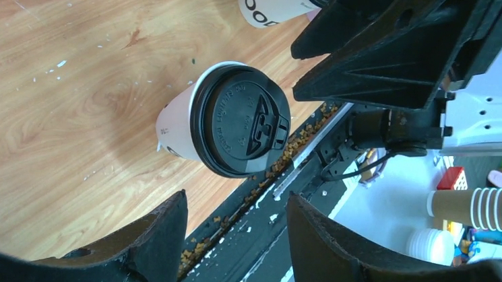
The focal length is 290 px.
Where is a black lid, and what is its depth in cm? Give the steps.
Pixel: (241, 109)
Endpoints: (240, 65), (240, 177)
Size in pixels = 177 - 65 = 112 px
Physical size ≈ 8.6 cm
Distance from the camera = focal length * physical size / size in pixels = 290 * 8.6 / 112 = 22.3 cm
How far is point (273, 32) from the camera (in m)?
0.402
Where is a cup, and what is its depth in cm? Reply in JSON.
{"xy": [273, 16], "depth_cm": 34.8}
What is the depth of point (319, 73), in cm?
17.3
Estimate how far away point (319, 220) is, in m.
0.105
